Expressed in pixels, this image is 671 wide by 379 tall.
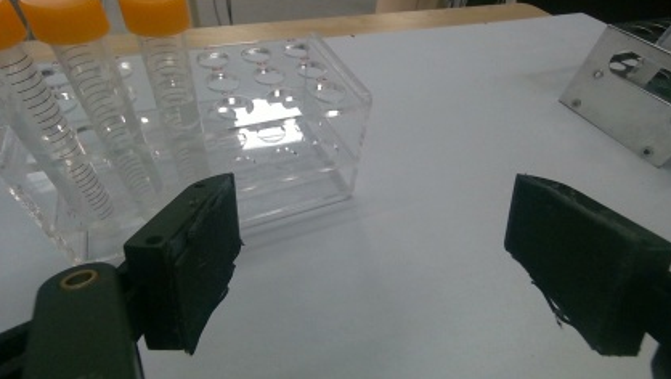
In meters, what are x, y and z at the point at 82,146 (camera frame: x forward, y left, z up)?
(0.136, 0.099, 0.017)

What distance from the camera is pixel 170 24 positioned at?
4.56 inches

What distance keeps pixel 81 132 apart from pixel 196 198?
0.087m

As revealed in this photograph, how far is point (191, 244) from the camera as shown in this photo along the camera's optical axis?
0.070 metres

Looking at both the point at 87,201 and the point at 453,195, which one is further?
the point at 453,195

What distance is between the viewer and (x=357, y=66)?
34.5 centimetres

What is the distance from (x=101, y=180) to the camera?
0.508 feet

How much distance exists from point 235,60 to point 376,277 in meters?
0.141

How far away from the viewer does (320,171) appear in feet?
0.665

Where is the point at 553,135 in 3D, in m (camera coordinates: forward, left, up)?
(0.297, -0.187, 0.046)

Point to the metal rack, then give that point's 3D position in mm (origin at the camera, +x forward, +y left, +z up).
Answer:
(623, 92), at (286, -239, 81)

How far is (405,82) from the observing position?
1.092 feet

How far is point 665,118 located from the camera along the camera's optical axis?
0.874 feet

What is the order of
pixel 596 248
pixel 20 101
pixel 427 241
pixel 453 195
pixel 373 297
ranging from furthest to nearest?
pixel 453 195 > pixel 427 241 > pixel 373 297 > pixel 20 101 > pixel 596 248

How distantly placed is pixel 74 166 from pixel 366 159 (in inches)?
6.76

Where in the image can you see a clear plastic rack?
(270, 146)

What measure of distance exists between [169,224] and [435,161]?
0.218m

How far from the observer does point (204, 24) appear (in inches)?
55.54

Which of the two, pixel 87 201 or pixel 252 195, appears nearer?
pixel 87 201
